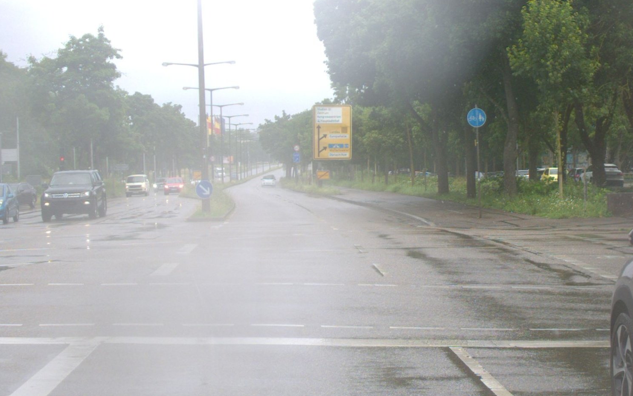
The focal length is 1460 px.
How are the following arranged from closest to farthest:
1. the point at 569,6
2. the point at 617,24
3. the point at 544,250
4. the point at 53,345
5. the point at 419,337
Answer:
the point at 53,345 → the point at 419,337 → the point at 544,250 → the point at 569,6 → the point at 617,24

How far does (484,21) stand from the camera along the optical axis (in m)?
52.5

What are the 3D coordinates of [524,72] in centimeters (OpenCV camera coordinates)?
(779, -469, 5490)

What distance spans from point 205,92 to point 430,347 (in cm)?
3463

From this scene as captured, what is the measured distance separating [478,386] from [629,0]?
42665 millimetres

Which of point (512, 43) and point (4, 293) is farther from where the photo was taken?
point (512, 43)

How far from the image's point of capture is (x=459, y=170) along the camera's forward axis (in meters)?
75.0

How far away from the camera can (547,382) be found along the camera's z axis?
1116 cm

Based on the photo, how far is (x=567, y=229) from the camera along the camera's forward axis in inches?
1531

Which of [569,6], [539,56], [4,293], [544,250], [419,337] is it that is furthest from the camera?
[569,6]

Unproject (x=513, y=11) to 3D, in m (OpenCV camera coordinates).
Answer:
(6.95, -6.52, 51.52)

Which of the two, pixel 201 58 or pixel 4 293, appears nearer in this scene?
pixel 4 293

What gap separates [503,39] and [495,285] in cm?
3487

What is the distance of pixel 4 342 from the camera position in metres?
13.3

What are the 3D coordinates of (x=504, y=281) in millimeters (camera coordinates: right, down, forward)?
(2650, 1176, 20610)

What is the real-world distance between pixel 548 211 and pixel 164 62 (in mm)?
13190

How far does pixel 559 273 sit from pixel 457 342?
8.84 meters

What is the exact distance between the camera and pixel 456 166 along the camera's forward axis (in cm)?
7480

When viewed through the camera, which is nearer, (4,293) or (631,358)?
(631,358)

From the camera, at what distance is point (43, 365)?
11.7 m

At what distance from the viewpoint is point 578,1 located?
5227 centimetres

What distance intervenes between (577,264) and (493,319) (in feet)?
27.3

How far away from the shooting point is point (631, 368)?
912 centimetres
